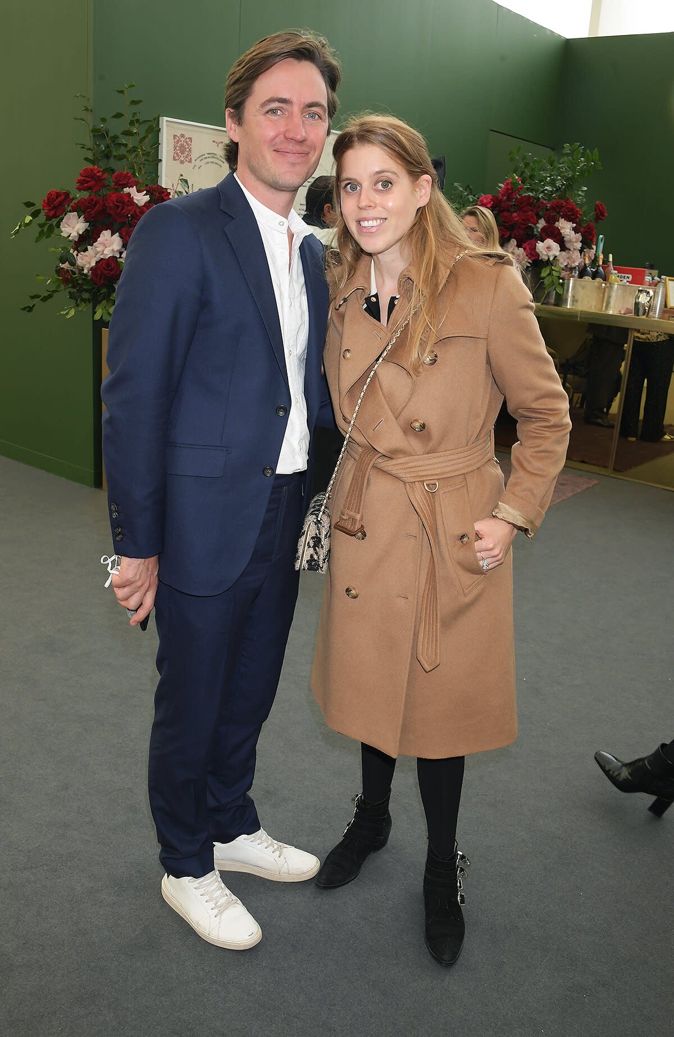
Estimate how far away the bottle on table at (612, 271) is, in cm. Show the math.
Opposite edges: (609, 253), (617, 283)
True size: about 22.8 cm
Size in pixels = sqrt((617 - 609)^2 + (283 - 253)^2) = 31 px
Focal length: about 880 px
Distance = focal length * true size / size in pixels = 880 * 22.8 / 31 = 647.2 cm
